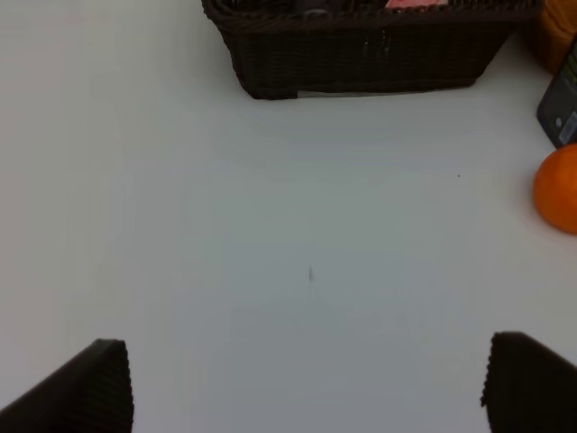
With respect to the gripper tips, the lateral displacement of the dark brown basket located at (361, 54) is 6.1 cm right.
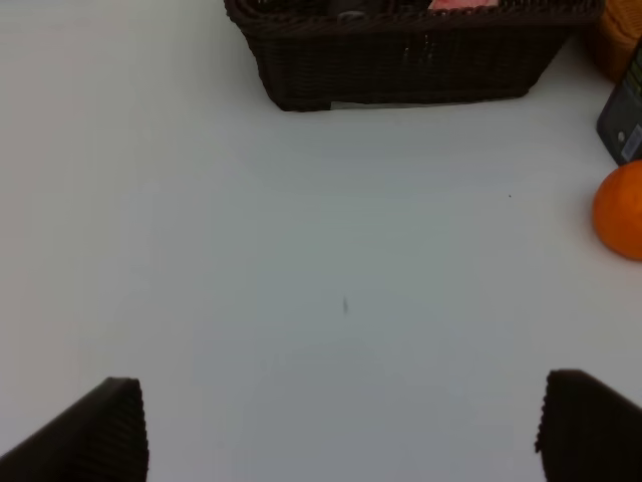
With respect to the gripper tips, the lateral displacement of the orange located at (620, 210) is 21.1 cm right.
